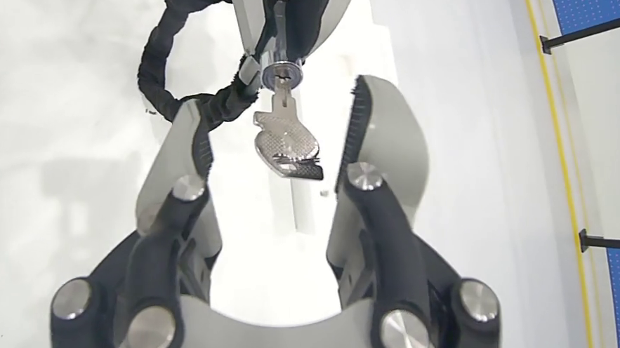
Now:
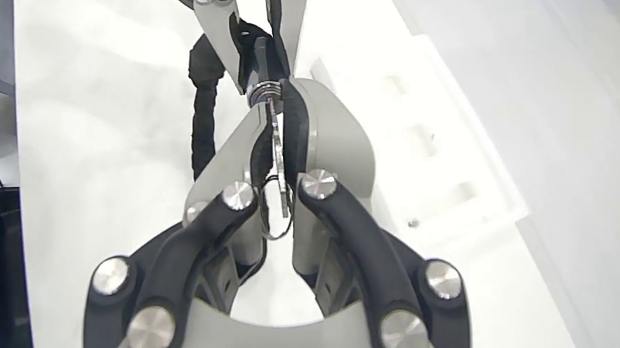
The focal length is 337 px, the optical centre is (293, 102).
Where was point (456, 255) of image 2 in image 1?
hidden
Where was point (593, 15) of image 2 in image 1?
[508, 51]
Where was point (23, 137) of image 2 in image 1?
out of view
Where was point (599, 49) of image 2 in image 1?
[502, 82]
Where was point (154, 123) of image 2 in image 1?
[95, 25]
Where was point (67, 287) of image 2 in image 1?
out of view
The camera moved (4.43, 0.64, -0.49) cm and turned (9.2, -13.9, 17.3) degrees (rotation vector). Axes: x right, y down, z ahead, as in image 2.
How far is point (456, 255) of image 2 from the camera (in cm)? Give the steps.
In image 1: hidden, so can't triangulate
Depth by eye: about 44.0 cm
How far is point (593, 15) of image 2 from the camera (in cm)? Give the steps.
In image 1: (508, 51)
Lens distortion: too large to triangulate
Depth by eye: about 189.5 cm
